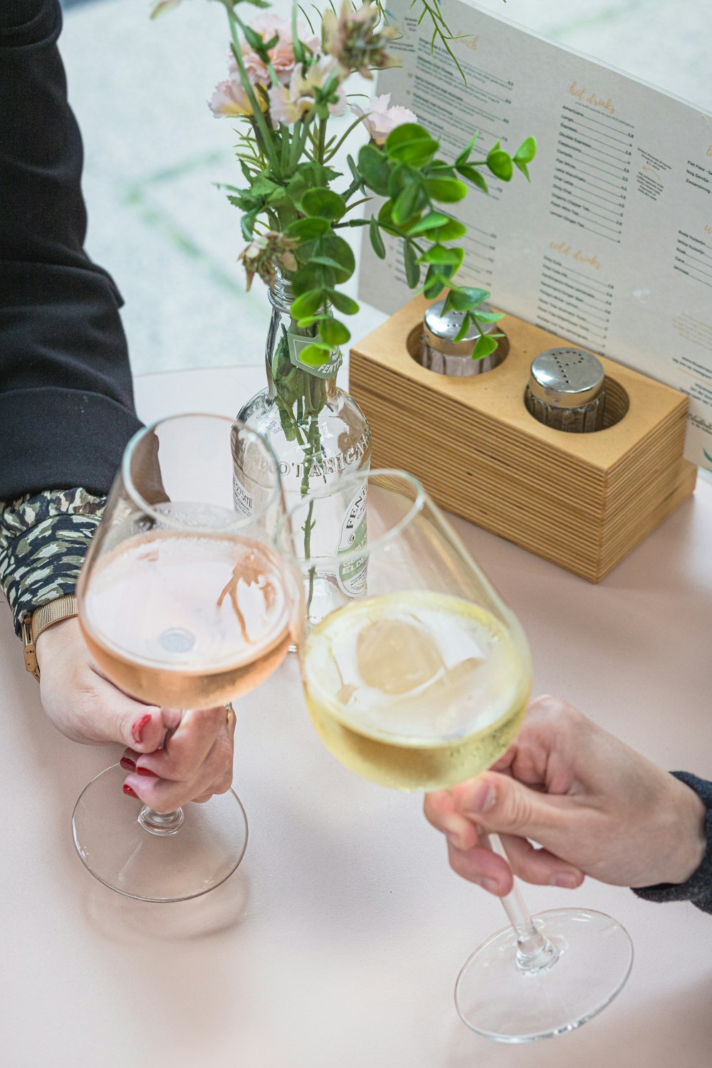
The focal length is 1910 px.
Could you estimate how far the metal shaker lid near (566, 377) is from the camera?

94.2 cm

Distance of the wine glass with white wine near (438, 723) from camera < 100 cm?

Yes

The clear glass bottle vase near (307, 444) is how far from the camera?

86.0 cm

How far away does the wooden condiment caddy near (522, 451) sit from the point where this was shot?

94.0 cm

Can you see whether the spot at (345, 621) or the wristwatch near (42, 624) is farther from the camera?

The wristwatch near (42, 624)

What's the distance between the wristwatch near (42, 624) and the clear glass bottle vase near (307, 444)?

15.3 cm

